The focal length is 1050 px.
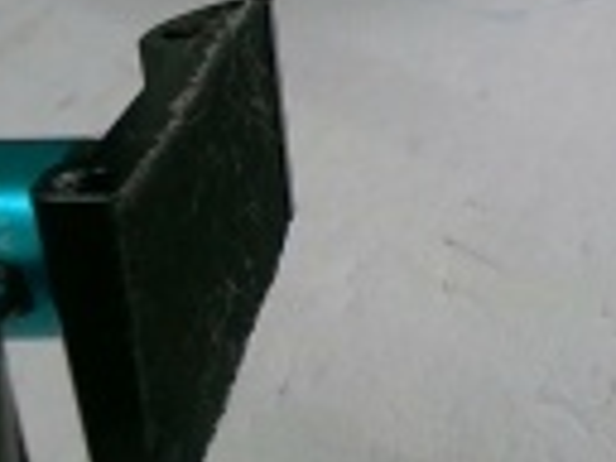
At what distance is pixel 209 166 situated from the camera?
9.1 centimetres

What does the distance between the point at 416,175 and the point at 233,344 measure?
126 millimetres

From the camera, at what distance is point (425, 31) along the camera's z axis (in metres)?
0.25

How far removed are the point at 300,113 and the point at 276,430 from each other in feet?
0.26

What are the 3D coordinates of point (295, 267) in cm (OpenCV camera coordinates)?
(-0.1, 0.7, 20.8)

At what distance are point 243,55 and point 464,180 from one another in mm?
122

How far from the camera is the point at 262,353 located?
19.7cm

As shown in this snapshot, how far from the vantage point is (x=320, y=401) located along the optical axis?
7.39 inches

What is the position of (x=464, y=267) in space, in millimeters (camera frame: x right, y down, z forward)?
(30, 7, 201)

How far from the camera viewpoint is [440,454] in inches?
6.98

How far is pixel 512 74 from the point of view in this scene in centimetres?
23.4

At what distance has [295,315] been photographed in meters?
0.20

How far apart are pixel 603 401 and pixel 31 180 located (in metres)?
0.12

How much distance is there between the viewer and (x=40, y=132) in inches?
9.63

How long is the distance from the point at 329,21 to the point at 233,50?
162 mm

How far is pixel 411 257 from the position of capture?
8.05 inches

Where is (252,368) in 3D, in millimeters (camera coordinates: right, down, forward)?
(-9, 24, 195)

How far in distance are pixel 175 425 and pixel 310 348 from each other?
11.0 centimetres
